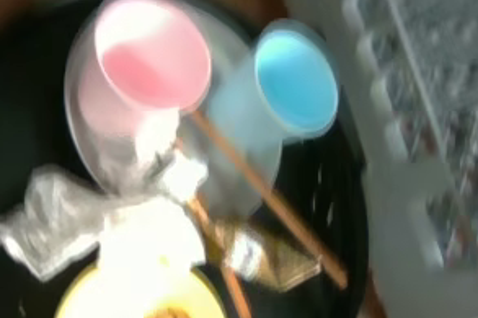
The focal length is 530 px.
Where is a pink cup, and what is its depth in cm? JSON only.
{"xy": [144, 80], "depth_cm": 35.3}
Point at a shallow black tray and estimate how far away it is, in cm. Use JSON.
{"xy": [4, 137], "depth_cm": 36.1}
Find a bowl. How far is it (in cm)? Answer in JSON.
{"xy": [108, 299], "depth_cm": 35.7}
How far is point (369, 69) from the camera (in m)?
0.467
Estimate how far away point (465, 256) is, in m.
0.424
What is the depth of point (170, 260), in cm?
33.9
